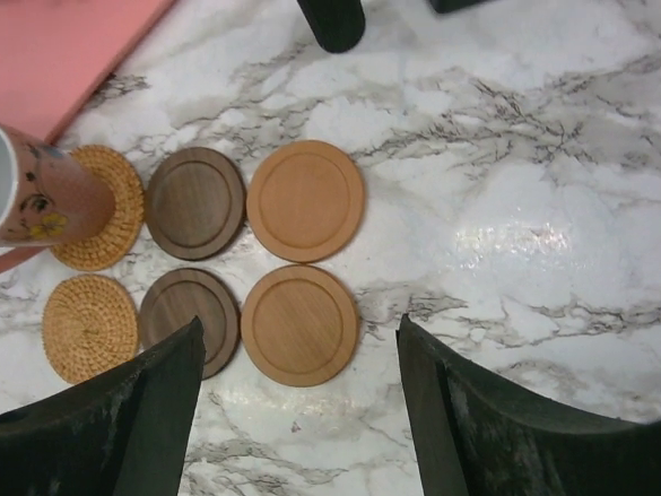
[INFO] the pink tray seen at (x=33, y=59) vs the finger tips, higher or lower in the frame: higher
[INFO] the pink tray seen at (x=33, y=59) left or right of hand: left
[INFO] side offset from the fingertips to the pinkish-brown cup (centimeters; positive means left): +17
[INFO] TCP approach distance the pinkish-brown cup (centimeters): 13
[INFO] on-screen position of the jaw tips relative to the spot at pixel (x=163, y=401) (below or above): above
